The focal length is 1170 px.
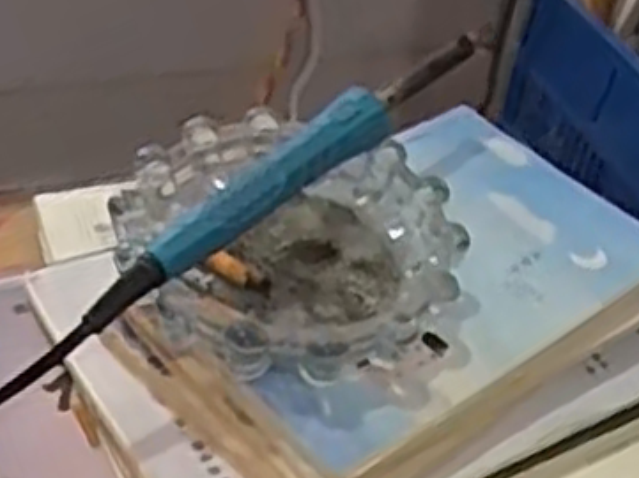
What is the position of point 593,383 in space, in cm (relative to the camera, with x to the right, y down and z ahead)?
(11.6, 6.1, 48.9)

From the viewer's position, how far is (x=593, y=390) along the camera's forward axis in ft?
1.589

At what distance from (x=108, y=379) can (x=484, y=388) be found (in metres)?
0.149

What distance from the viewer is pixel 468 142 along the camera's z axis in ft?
1.821

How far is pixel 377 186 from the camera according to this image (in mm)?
498

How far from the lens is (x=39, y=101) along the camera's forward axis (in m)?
1.006

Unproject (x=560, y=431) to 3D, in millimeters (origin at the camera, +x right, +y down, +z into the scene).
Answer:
(98, 78, 470)

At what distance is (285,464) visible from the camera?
0.426m

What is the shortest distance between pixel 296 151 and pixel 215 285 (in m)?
0.062

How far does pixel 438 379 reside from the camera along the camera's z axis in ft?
1.466

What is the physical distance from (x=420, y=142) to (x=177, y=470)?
202 millimetres

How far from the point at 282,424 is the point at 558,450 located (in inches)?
4.59

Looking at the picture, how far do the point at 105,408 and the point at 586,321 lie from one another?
7.74 inches

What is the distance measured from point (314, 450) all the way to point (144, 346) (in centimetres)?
9.0

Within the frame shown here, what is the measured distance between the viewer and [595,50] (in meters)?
0.556

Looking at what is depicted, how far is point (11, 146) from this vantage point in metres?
1.018

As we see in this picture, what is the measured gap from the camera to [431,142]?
55.6 cm

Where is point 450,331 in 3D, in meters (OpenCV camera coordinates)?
(0.052, 0.037, 0.463)
